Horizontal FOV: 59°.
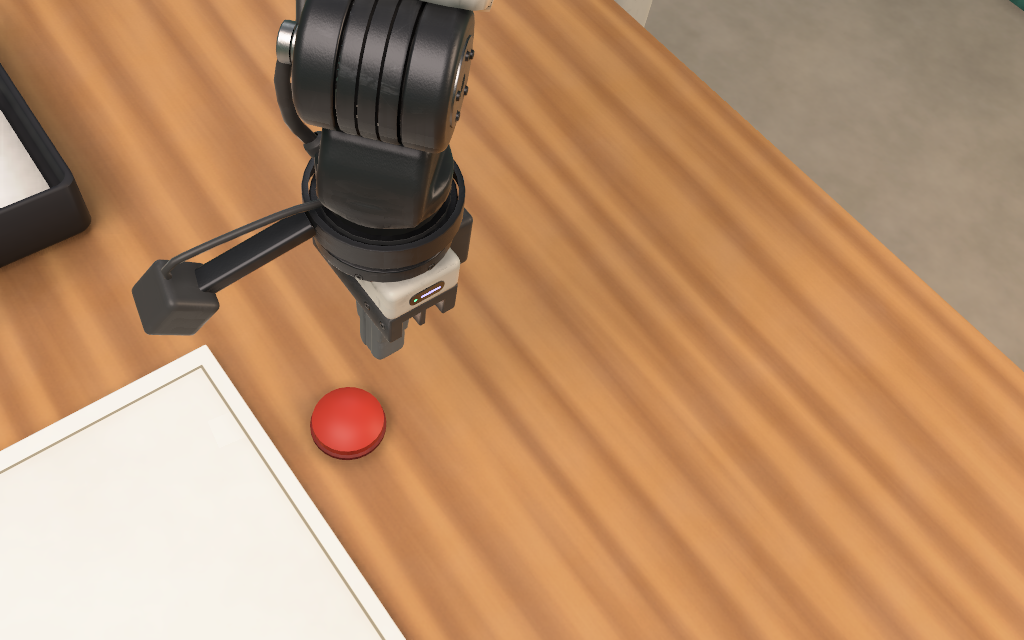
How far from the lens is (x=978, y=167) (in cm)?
183.1

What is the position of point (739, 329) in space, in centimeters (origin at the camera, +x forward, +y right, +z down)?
(64.4, 16.2, 0.7)

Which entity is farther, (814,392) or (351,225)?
(814,392)

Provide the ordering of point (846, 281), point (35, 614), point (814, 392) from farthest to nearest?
1. point (846, 281)
2. point (814, 392)
3. point (35, 614)

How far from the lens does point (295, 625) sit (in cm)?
50.1

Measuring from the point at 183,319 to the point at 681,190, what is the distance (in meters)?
0.44

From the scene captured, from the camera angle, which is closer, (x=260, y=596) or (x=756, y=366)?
(x=260, y=596)

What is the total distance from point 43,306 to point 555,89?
0.42 metres

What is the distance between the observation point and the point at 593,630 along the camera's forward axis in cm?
52.1

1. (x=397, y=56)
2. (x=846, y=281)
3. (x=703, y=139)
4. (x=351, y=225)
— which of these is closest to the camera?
(x=397, y=56)

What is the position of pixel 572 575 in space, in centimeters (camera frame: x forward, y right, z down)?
(53.6, 3.6, 15.1)

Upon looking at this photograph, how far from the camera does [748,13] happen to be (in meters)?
2.00

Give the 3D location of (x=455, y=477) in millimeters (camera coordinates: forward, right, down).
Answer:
(559, -35, 97)

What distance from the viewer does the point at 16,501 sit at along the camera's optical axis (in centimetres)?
51.8

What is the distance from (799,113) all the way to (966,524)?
1412mm

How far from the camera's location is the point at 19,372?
0.56 metres

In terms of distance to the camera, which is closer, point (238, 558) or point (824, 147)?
point (238, 558)

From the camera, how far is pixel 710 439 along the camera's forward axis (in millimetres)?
595

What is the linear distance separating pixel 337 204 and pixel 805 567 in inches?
14.73

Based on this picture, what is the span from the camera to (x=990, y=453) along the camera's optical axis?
2.020ft

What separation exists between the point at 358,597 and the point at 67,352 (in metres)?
0.24

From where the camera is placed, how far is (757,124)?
71.58 inches

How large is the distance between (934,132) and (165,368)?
174.8 cm
